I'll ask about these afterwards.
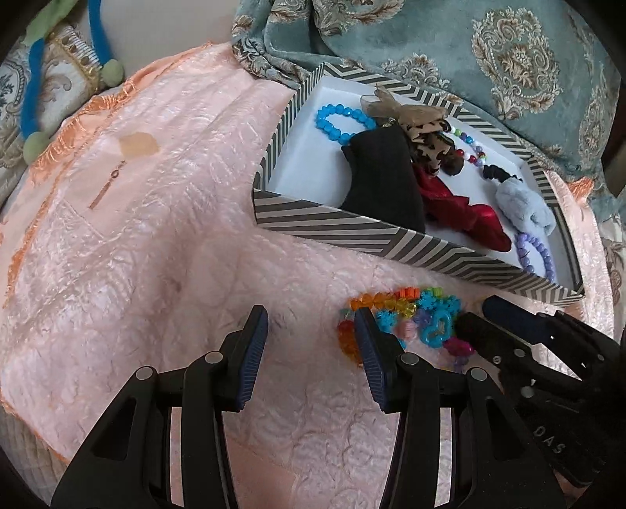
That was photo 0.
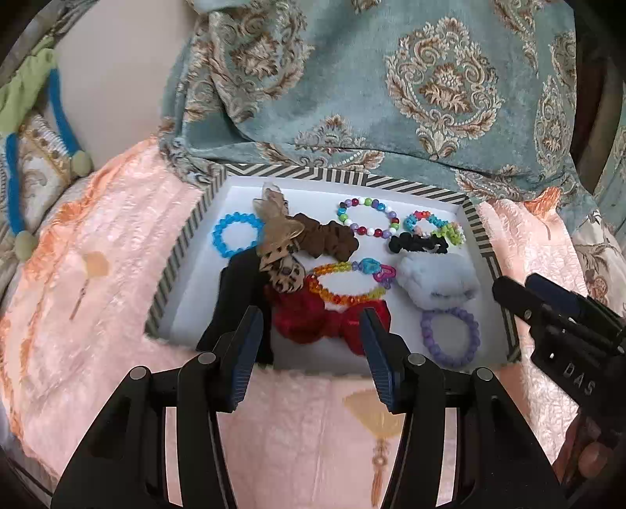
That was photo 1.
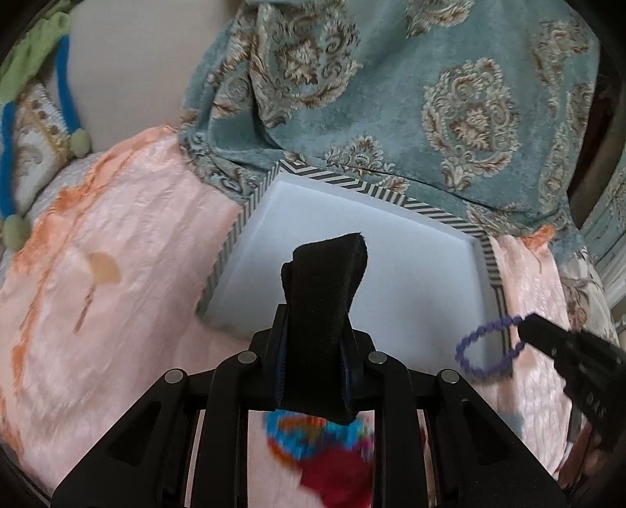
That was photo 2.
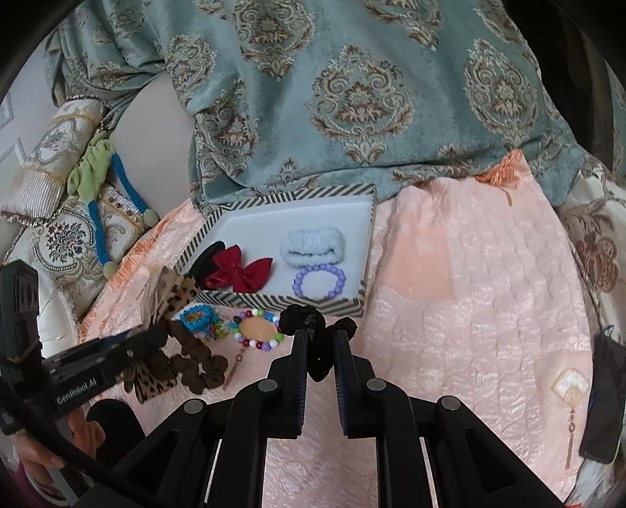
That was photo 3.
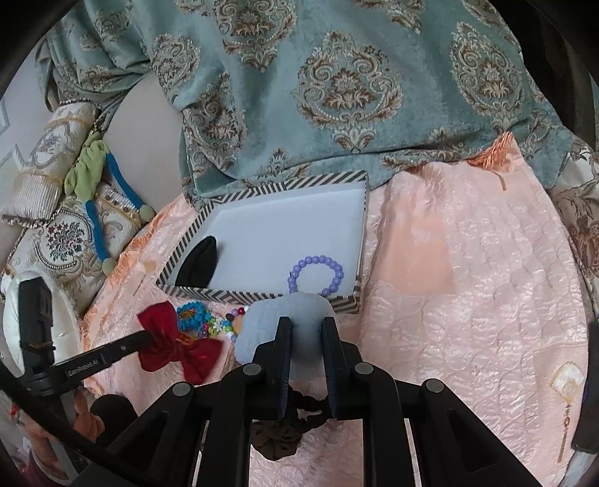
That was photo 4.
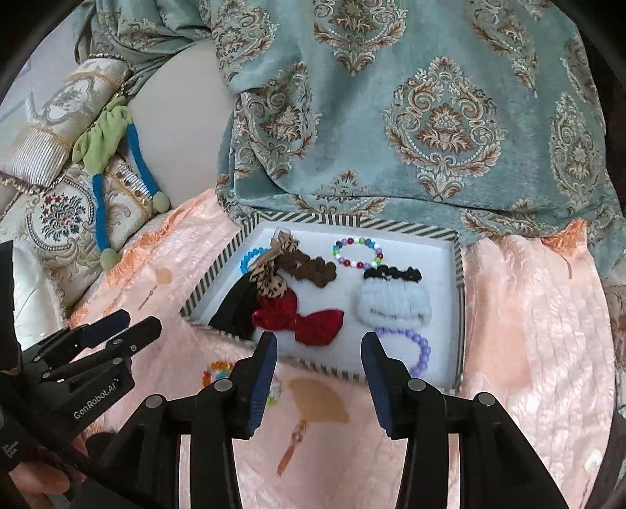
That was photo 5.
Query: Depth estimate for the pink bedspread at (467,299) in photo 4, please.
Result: Around 18.5 centimeters
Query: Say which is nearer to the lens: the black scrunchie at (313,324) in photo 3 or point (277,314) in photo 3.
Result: The black scrunchie at (313,324) in photo 3
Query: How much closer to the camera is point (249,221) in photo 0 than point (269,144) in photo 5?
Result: 26.7 centimeters
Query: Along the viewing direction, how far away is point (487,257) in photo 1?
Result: Around 22.2 centimeters
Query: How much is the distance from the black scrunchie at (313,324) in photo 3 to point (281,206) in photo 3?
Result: Around 36.2 centimeters
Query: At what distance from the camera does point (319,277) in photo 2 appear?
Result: Around 10.9 centimeters
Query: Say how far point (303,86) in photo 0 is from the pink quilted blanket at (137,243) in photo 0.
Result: Around 18.3 centimeters
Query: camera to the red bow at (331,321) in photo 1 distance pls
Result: Around 18.2 centimeters
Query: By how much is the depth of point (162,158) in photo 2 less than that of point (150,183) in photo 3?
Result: 37.6 centimeters
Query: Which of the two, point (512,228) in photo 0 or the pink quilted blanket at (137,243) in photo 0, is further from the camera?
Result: Point (512,228) in photo 0
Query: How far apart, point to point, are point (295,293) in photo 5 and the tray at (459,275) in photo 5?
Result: Around 20.7 centimeters
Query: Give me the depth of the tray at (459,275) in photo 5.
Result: Around 25.2 centimeters
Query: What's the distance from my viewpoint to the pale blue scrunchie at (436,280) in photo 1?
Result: Around 18.8 centimeters
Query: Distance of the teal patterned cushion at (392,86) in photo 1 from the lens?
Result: Around 28.0 centimeters
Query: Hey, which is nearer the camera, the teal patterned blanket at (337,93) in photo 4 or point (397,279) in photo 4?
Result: Point (397,279) in photo 4
